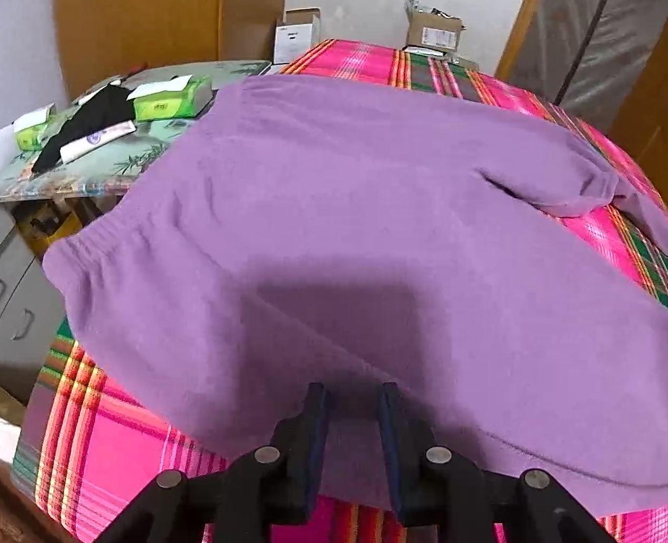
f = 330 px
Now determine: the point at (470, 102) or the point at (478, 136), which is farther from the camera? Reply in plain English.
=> the point at (470, 102)
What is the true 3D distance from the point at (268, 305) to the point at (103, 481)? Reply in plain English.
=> Just about 4.5 inches.
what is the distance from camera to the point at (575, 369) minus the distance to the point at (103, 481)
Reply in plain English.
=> Just about 2.0 inches.
